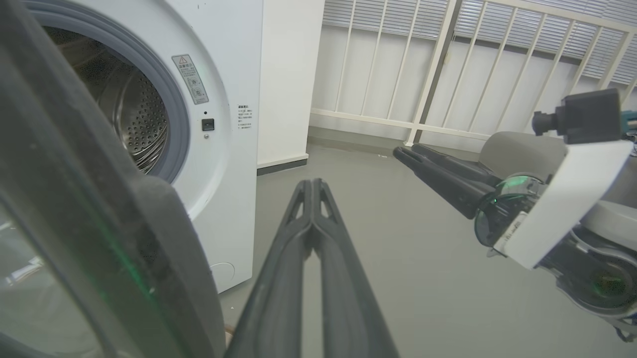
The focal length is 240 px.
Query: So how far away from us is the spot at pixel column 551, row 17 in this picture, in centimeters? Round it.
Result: ~150 centimeters
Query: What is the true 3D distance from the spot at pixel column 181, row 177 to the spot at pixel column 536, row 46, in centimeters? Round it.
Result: ~229 centimeters
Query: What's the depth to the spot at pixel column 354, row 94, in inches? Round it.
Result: ~78 inches
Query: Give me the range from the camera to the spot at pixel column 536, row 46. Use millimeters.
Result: ~1608 millimeters
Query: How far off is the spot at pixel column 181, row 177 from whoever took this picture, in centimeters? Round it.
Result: ~47 centimeters
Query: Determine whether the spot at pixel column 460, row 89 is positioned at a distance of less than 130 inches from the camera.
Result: Yes
